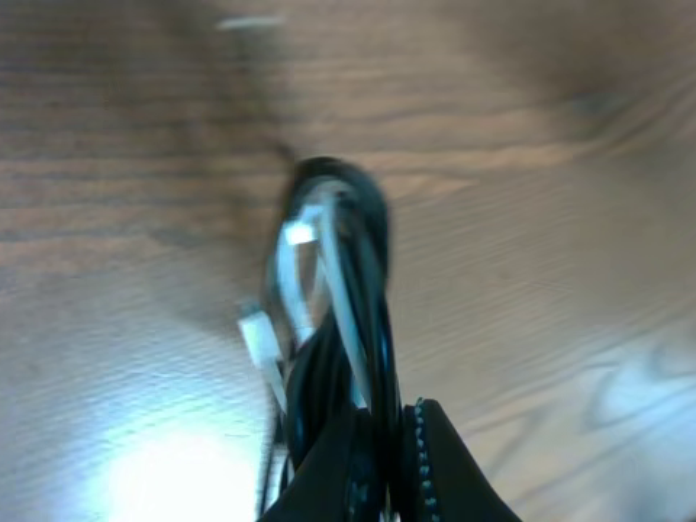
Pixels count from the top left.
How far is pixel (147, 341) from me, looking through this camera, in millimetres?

I'd estimate 244mm.

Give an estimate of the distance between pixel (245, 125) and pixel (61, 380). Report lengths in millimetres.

Somewhere around 154mm.

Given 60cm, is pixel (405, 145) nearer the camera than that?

Yes.

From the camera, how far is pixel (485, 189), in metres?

Approximately 0.329m.

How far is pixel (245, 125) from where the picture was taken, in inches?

10.3in, roughly.

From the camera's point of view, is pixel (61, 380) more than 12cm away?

Yes.

